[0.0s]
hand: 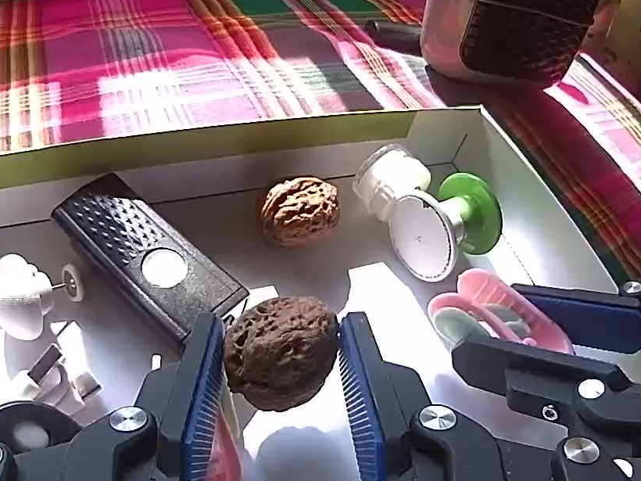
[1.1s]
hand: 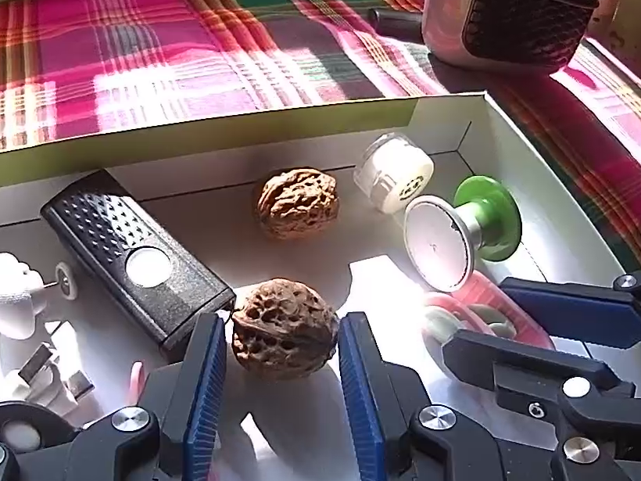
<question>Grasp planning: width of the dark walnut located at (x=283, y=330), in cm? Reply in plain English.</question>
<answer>The breadth of the dark walnut located at (x=283, y=330) is about 2.6cm.</answer>
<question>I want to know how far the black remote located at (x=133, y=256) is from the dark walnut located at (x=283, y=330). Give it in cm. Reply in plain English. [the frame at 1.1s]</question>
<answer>The 3D distance between the black remote located at (x=133, y=256) and the dark walnut located at (x=283, y=330) comes to 5.1cm.</answer>
